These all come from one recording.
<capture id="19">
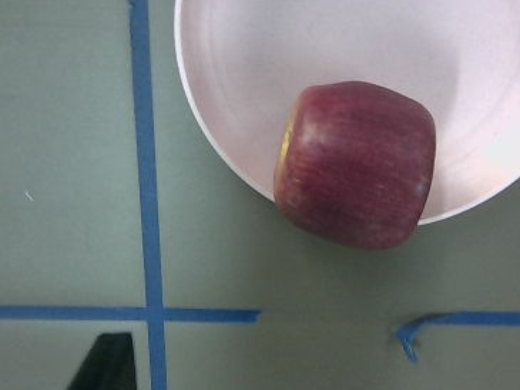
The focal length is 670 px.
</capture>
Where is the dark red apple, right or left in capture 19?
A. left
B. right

B.

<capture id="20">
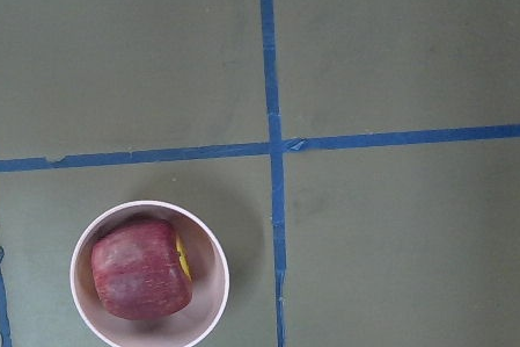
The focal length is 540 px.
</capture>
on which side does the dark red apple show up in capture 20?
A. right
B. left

B.

